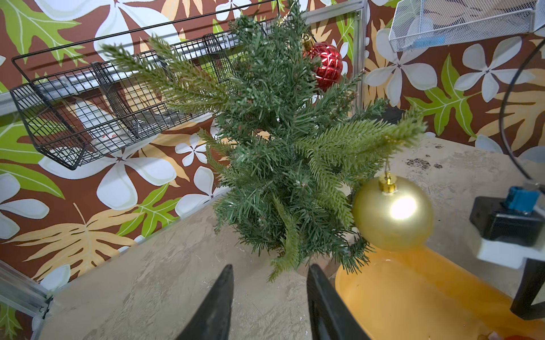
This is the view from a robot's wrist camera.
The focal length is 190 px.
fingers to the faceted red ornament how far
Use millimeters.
Roughly 202 mm.
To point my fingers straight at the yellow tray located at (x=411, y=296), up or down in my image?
That's a move down.
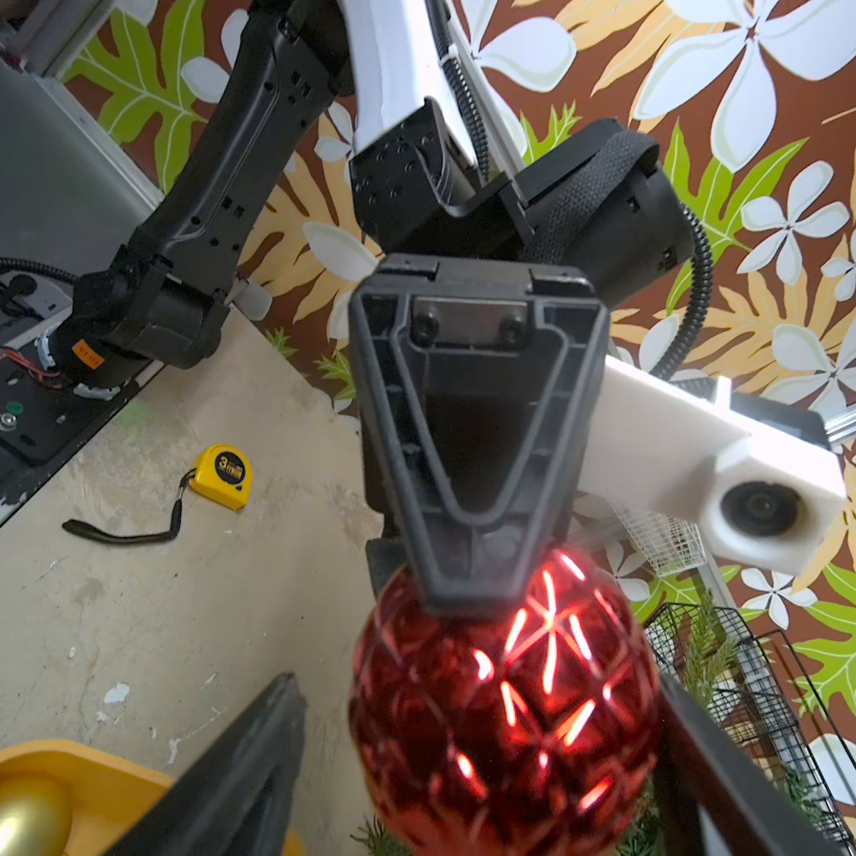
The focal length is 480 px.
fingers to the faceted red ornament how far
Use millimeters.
Roughly 29 mm.
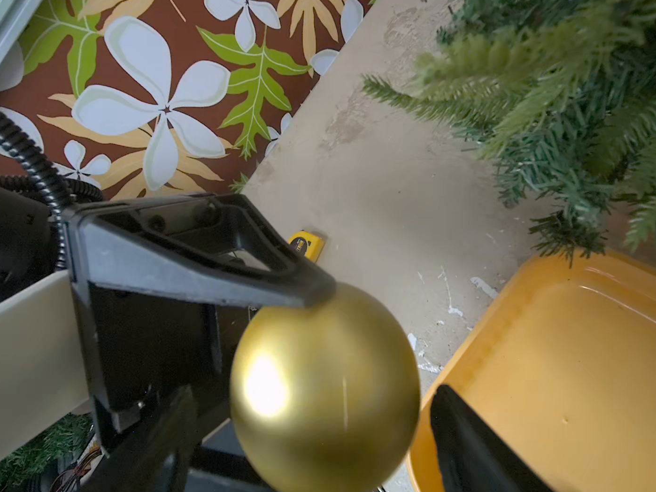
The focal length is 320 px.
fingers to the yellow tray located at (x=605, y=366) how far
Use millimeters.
Roughly 312 mm.
